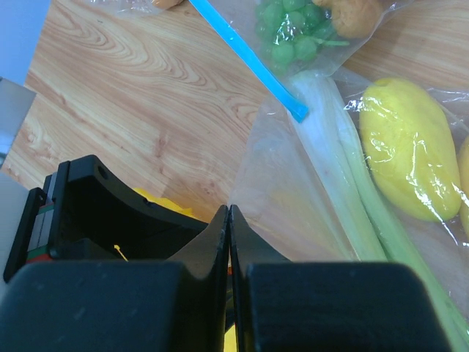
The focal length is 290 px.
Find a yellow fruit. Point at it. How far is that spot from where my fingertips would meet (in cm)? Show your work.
Where the fingertips would meet: pixel (229, 213), depth ≈ 14.9 cm
Yellow fruit: pixel (404, 128), depth ≈ 20.7 cm
Ahead = object depth − fingertip depth = 20.7 − 14.9 = 5.8 cm
Right of the fingertips ≈ 12.9 cm
Down from the fingertips ≈ -5.4 cm
Straight-line distance = √(ahead² + right² + down²) = √(5.8² + 12.9² + (-5.4)²) = 15.1 cm
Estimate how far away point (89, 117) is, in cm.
42.9
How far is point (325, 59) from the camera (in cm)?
25.9
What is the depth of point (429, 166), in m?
0.203
